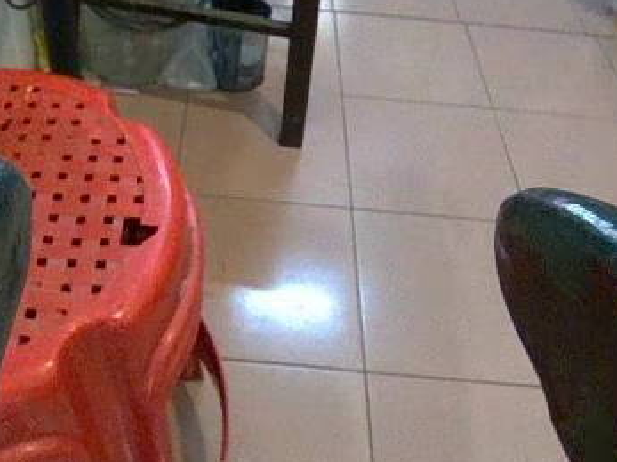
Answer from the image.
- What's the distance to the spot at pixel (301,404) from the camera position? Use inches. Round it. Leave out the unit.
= 36
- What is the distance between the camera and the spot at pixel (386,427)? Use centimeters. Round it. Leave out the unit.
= 91
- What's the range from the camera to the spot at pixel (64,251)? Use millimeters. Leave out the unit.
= 440
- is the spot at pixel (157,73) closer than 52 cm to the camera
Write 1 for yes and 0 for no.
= 0
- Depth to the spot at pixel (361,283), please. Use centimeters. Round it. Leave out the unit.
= 103
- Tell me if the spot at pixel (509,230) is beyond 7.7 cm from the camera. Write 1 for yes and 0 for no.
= 1
